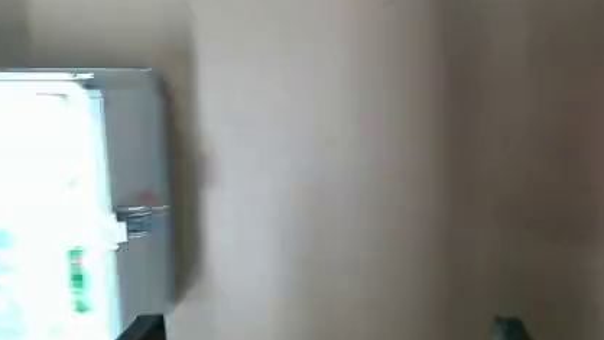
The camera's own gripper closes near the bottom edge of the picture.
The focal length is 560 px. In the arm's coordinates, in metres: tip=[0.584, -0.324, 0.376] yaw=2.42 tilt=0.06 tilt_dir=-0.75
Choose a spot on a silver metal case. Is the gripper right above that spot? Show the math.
Silver metal case: at (35, 216)
Spot straight below the gripper: (385, 146)
Offset right in the picture ≈ -0.297 m
Offset up in the picture ≈ -0.051 m
Picture right, in the arm's axes = (cos(yaw), sin(yaw)) = (cos(2.42), sin(2.42)) = (-0.751, 0.661)
Picture up, in the arm's axes = (-sin(yaw), cos(yaw)) = (-0.661, -0.751)
Move = offset right × picture right + offset up × picture up = -0.297 × (-0.751, 0.661) + (-0.051) × (-0.661, -0.751) = (0.257, -0.158) m
New position = tip + move = (0.584, -0.324) + (0.257, -0.158) = (0.841, -0.482) m
Distance to move = √(0.257² + (-0.158)²) = 0.302 m
Lined up (within 0.02 m)? 0.302 ≥ 0.02, so no
